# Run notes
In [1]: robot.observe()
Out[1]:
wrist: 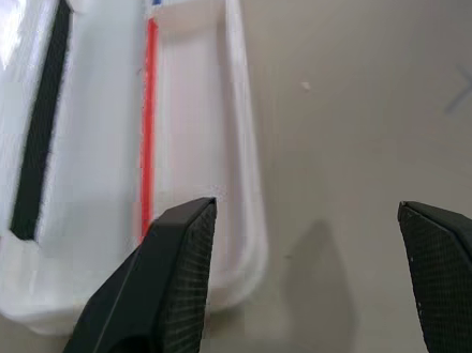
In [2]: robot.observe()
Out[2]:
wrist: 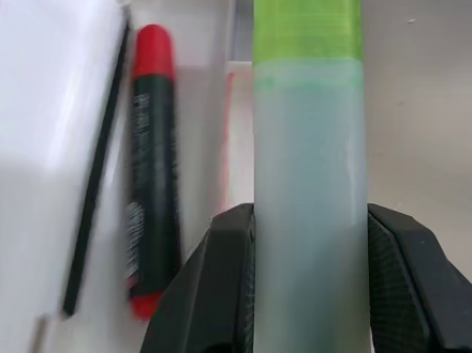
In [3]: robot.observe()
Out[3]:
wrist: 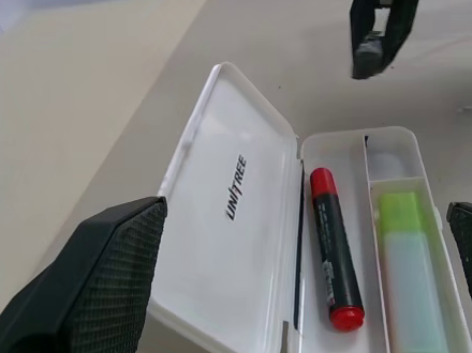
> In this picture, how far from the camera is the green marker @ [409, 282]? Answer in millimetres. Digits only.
223
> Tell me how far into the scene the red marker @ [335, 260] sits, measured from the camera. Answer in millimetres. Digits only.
232
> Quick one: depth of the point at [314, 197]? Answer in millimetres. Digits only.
280
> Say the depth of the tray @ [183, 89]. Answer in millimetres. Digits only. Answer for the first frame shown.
189
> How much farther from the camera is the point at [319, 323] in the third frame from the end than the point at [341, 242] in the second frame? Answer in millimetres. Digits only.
41
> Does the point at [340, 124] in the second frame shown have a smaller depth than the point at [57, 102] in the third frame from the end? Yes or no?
yes
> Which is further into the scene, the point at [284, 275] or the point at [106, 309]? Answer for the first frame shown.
point at [284, 275]
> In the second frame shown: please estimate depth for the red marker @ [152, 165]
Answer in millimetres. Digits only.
158
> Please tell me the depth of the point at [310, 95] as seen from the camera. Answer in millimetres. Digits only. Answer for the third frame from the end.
169
